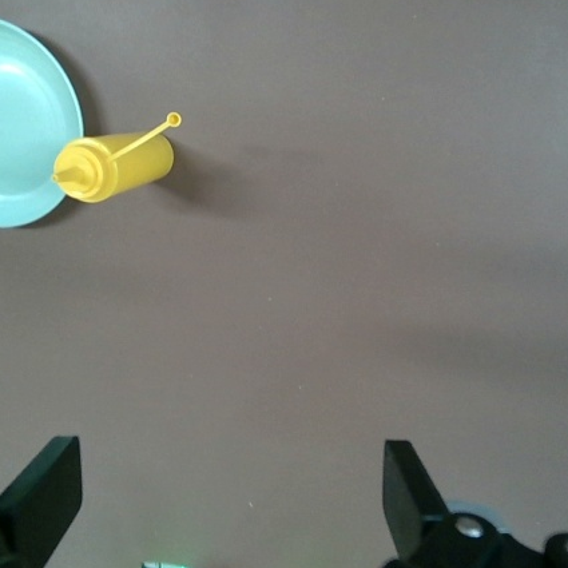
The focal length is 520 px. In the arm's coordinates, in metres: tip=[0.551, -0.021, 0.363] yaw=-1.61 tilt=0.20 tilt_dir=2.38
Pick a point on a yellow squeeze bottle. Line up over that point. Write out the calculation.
Yellow squeeze bottle: at (96, 167)
Where the gripper would land: (303, 229)
Error right in the image: about -0.139 m
Error up in the image: about 0.073 m
Image right, in the arm's axes = (cos(yaw), sin(yaw)) = (cos(-1.61), sin(-1.61)) = (-0.039, -0.999)
Image up, in the arm's axes = (-sin(yaw), cos(yaw)) = (0.999, -0.039)
Move = error right * image right + error up * image up = -0.139 * (-0.039, -0.999) + 0.073 * (0.999, -0.039) = (0.078, 0.136) m
Target = tip + move = (0.551, -0.021) + (0.078, 0.136) = (0.629, 0.115) m
Distance to move = sqrt(0.078^2 + 0.136^2) = 0.157 m
Already lined up (within 0.02 m)? 0.157 >= 0.02, so no
